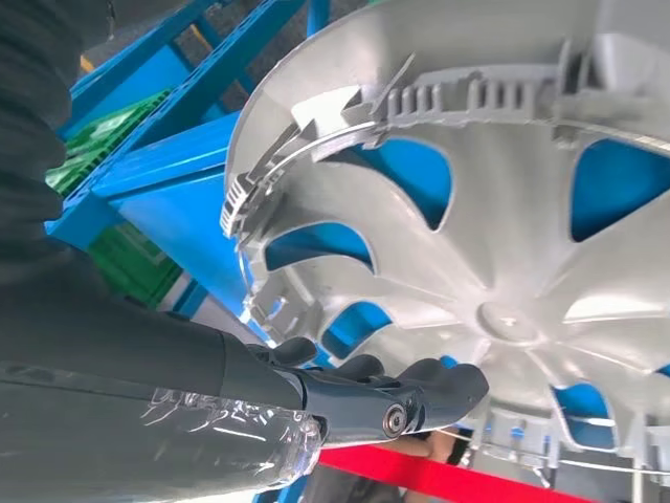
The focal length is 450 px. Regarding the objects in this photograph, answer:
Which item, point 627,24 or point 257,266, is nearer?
point 627,24

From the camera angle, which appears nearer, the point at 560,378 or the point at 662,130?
the point at 662,130

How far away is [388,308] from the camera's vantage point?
318 mm

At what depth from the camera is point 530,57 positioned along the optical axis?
149 mm

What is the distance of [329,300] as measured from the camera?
346 mm

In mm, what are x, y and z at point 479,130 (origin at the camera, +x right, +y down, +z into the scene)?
(60, -50, 182)

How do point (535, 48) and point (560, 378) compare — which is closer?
point (535, 48)

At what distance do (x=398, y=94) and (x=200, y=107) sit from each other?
395 millimetres

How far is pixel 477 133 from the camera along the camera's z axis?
183 mm

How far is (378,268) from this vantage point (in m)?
0.282

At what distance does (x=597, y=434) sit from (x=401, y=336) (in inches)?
6.66

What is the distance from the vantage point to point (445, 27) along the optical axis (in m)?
0.156

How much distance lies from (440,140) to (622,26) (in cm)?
7.7

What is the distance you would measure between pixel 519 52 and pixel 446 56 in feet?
0.084

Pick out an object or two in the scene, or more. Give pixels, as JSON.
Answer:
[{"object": "hubcap", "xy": [549, 262]}]

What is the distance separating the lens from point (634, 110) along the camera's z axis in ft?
0.414

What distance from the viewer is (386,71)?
175 millimetres

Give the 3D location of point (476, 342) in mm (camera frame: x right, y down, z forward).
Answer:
(99, 63, 305)
